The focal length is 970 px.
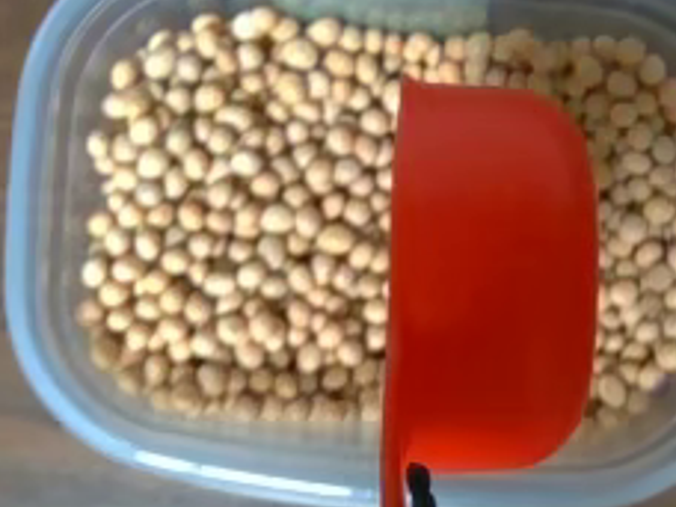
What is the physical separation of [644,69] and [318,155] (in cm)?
7.5

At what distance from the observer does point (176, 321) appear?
0.712ft

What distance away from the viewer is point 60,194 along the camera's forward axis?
21.3cm

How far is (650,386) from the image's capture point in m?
0.210

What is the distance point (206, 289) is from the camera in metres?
0.220

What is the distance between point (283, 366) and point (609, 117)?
94mm

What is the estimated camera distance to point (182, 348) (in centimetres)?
21.7

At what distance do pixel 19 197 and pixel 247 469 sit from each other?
0.075 m

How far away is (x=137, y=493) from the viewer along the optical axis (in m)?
0.274

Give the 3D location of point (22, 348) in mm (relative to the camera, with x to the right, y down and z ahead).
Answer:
(-66, 20, 204)

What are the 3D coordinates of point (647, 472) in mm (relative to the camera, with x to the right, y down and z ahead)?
(64, 45, 194)

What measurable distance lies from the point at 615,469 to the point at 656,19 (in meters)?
0.095

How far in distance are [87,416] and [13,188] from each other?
5.0cm

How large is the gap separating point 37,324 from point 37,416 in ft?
0.267

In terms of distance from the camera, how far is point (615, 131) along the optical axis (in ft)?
0.714

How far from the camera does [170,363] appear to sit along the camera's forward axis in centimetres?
21.8

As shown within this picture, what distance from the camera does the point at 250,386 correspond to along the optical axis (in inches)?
8.77

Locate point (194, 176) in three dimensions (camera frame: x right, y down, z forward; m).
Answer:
(-0.032, -0.017, 0.220)
